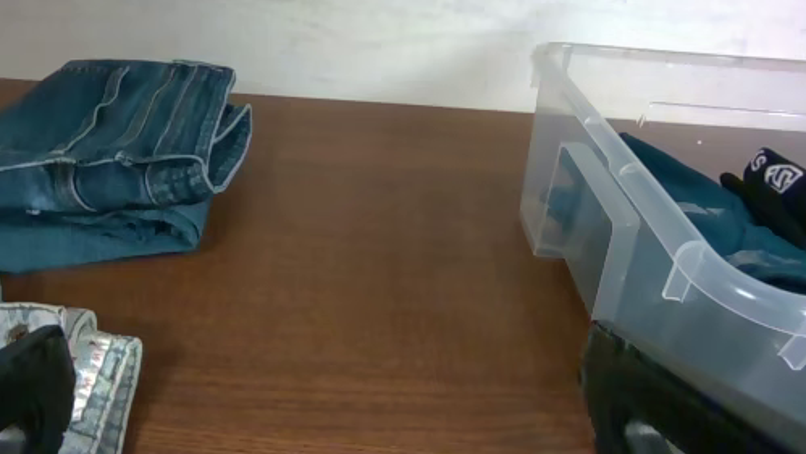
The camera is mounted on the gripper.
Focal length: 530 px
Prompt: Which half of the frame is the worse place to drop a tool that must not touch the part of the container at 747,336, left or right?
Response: right

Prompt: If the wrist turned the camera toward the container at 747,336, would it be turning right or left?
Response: right

